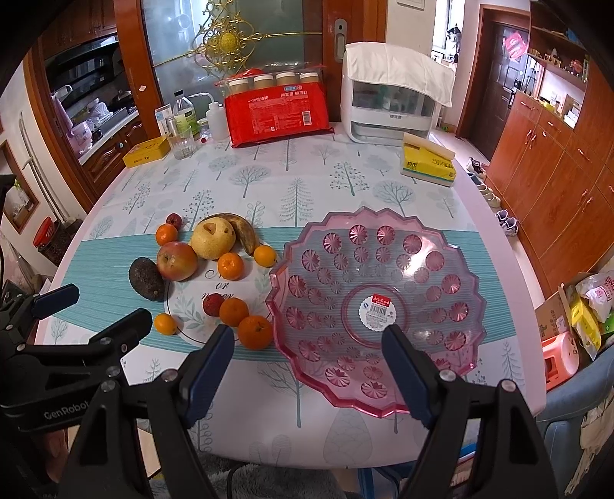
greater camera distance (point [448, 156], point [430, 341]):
point [448, 156]
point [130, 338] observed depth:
10.0cm
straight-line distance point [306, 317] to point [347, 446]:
17.1cm
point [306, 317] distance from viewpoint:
27.6cm
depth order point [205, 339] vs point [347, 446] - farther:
point [205, 339]
